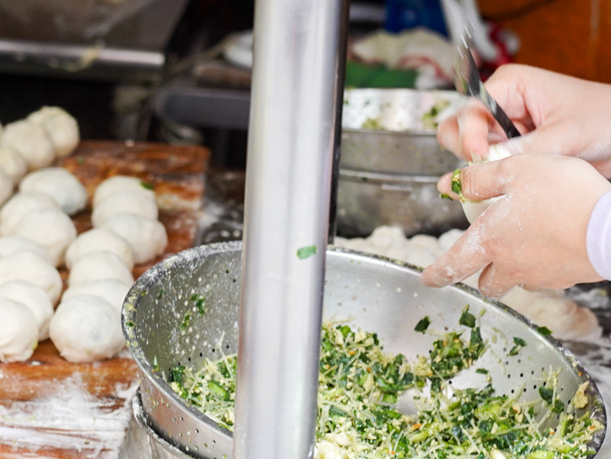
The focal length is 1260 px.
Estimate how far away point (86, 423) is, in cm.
98.4
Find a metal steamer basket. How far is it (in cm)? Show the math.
Pixel: (348, 300)
Endpoints: (126, 329), (598, 394)
Span in the image = sqrt((598 - 126)^2 + (394 - 329)^2) = 476 px
Real span ≈ 37.1 cm
Distance = focal length * real span / span in the image = 1260 * 37.1 / 476 = 98.2 cm
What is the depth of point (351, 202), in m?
1.33
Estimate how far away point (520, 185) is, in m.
0.85
